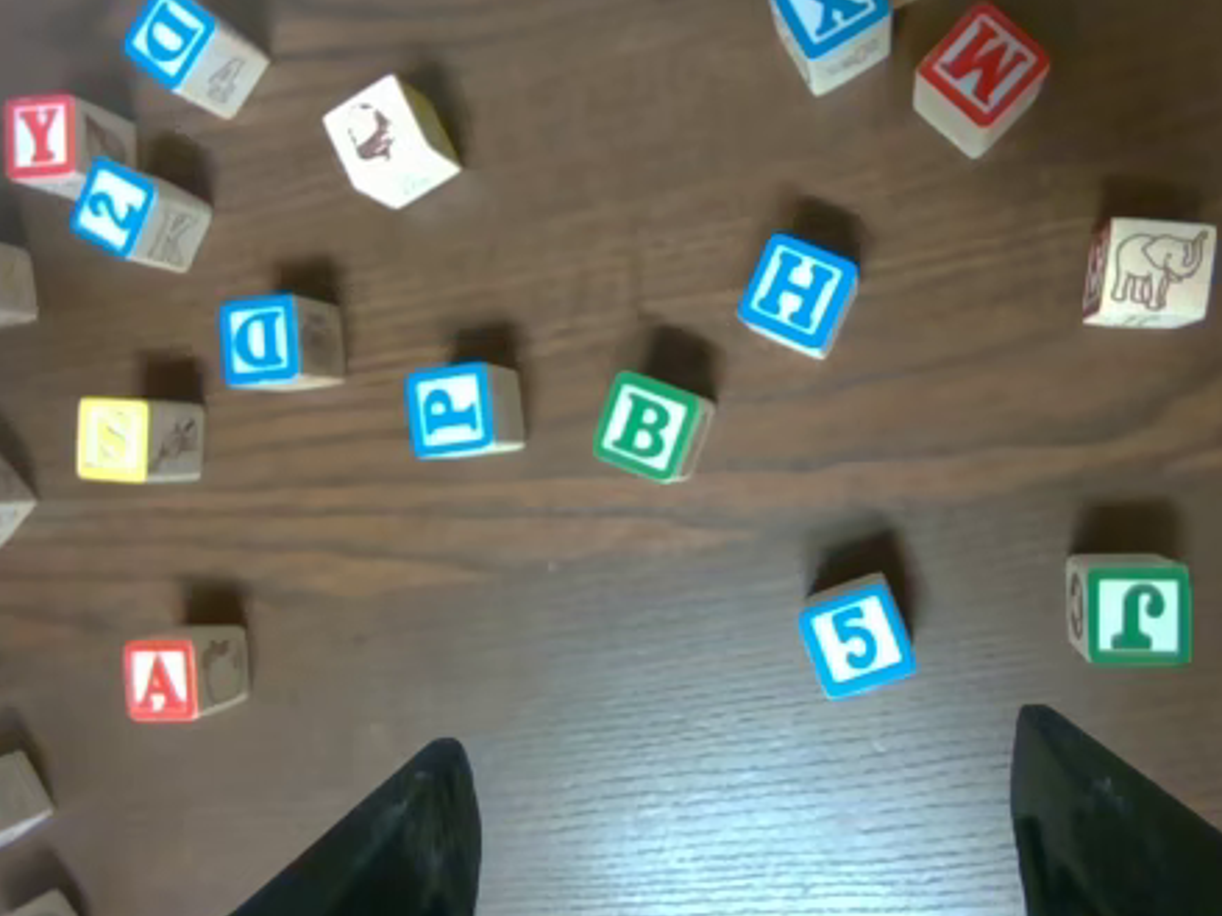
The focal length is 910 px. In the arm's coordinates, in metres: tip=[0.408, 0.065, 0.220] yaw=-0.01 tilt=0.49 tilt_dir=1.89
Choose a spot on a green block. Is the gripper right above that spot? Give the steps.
Green block: at (655, 416)
Going straight down, the gripper lands at: (827, 600)
Offset right in the picture ≈ -0.056 m
Offset up in the picture ≈ 0.059 m
Picture right, in the arm's axes = (cos(yaw), sin(yaw)) = (cos(-0.01), sin(-0.01)) = (1.000, -0.010)
Picture up, in the arm's axes = (-sin(yaw), cos(yaw)) = (0.010, 1.000)
Move = offset right × picture right + offset up × picture up = -0.056 × (1.000, -0.010) + 0.059 × (0.010, 1.000) = (-0.055, 0.060) m
Target = tip + move = (0.408, 0.065) + (-0.055, 0.060) = (0.353, 0.125) m
Distance to move = √((-0.055)² + 0.060²) = 0.081 m
Lined up (within 0.02 m)? 0.081 ≥ 0.02, so no
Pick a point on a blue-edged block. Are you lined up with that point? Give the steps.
Blue-edged block: at (803, 279)
Going straight down, the gripper lands at: (827, 600)
Offset right in the picture ≈ -0.007 m
Offset up in the picture ≈ 0.103 m
Picture right, in the arm's axes = (cos(yaw), sin(yaw)) = (cos(-0.01), sin(-0.01)) = (1.000, -0.010)
Picture up, in the arm's axes = (-sin(yaw), cos(yaw)) = (0.010, 1.000)
Move = offset right × picture right + offset up × picture up = -0.007 × (1.000, -0.010) + 0.103 × (0.010, 1.000) = (-0.006, 0.103) m
Target = tip + move = (0.408, 0.065) + (-0.006, 0.103) = (0.402, 0.168) m
Distance to move = √((-0.006)² + 0.103²) = 0.103 m
Lined up (within 0.02 m)? 0.103 ≥ 0.02, so no
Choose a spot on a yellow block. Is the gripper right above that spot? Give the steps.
Yellow block: at (109, 419)
Going straight down, the gripper lands at: (827, 600)
Offset right in the picture ≈ -0.264 m
Offset up in the picture ≈ 0.062 m
Picture right, in the arm's axes = (cos(yaw), sin(yaw)) = (cos(-0.01), sin(-0.01)) = (1.000, -0.010)
Picture up, in the arm's axes = (-sin(yaw), cos(yaw)) = (0.010, 1.000)
Move = offset right × picture right + offset up × picture up = -0.264 × (1.000, -0.010) + 0.062 × (0.010, 1.000) = (-0.263, 0.065) m
Target = tip + move = (0.408, 0.065) + (-0.263, 0.065) = (0.145, 0.130) m
Distance to move = √((-0.263)² + 0.065²) = 0.271 m
Lined up (within 0.02 m)? 0.271 ≥ 0.02, so no
